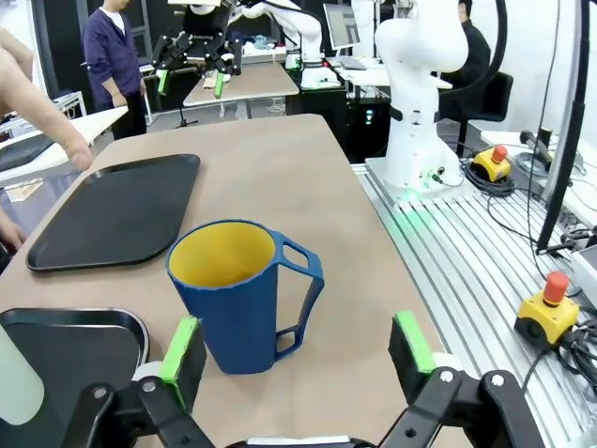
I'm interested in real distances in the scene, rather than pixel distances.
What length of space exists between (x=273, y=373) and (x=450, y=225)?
54.5 cm

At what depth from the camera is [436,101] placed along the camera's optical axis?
0.694 meters

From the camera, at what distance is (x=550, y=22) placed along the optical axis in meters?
1.544

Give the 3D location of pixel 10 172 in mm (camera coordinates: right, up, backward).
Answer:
(-939, 174, -813)

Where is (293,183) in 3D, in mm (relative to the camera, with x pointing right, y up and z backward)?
(-8, 67, -558)

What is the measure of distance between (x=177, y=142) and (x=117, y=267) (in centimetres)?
46.2

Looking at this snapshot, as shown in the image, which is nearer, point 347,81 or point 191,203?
point 191,203

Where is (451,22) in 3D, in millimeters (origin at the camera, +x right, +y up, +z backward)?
(304, 401, -542)

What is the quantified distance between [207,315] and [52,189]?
346.6 cm

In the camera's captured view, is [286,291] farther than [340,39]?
No

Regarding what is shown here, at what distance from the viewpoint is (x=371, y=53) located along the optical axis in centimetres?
318.7

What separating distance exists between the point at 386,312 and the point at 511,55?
278.9cm

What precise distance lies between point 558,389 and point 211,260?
494 millimetres

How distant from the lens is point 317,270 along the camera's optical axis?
0.239m

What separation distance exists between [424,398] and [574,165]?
1.075m

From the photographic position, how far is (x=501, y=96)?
205.8 cm

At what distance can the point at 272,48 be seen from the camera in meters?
3.623

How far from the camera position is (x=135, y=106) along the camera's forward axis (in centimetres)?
206.6

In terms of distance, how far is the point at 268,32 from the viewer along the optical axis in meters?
4.068

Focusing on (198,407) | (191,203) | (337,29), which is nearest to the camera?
(198,407)

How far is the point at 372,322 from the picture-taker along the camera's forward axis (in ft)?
1.032

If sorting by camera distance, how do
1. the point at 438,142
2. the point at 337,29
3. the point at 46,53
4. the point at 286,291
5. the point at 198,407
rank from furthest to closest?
the point at 46,53 > the point at 337,29 > the point at 438,142 > the point at 286,291 > the point at 198,407
